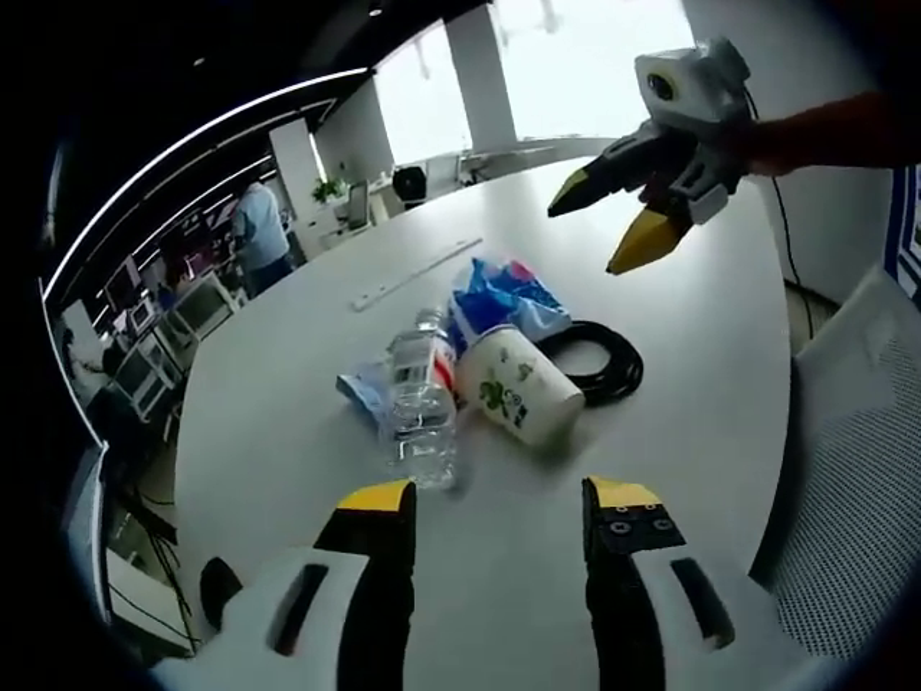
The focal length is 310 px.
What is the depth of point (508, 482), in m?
0.21
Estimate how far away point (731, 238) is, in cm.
44.8
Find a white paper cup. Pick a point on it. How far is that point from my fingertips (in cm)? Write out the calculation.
Where the fingertips would meet: at (483, 472), depth ≈ 12.4 cm
White paper cup: at (507, 377), depth ≈ 20.9 cm
Forward = object depth − fingertip depth = 20.9 − 12.4 = 8.5 cm
Right of the fingertips ≈ 1.5 cm
Down from the fingertips ≈ -3.4 cm
Total distance = √(forward² + right² + down²) = √(8.5² + 1.5² + (-3.4)²) = 9.3 cm
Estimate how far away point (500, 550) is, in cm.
17.1
